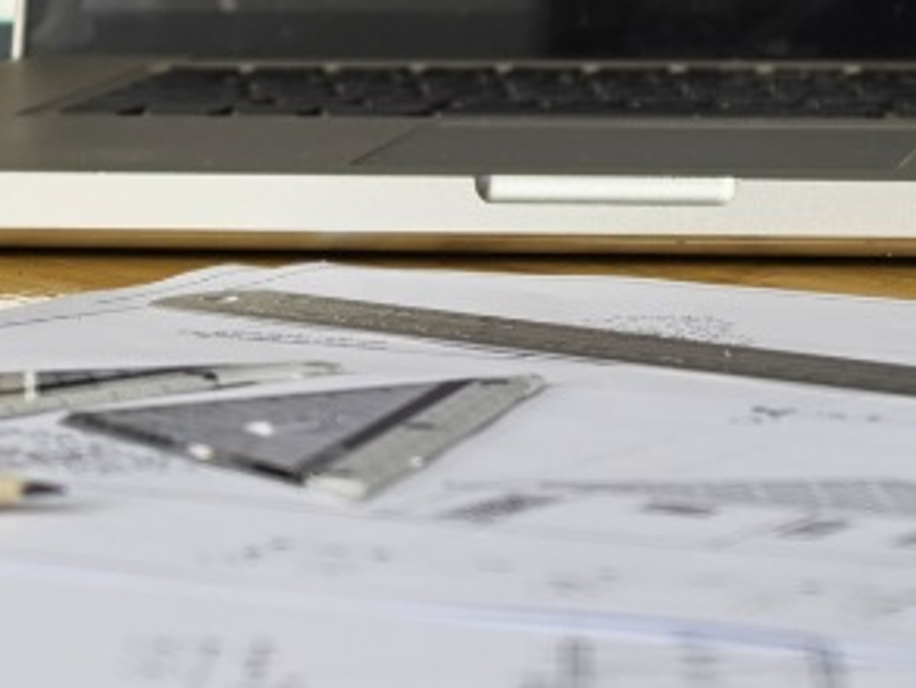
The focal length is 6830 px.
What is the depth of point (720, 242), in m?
1.249
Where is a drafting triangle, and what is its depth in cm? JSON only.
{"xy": [317, 430], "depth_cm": 99.2}
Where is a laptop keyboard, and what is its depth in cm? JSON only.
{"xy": [648, 86], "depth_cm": 145.1}
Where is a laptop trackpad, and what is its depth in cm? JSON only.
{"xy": [648, 148], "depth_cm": 129.2}
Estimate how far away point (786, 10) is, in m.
1.535
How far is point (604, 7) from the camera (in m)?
1.537
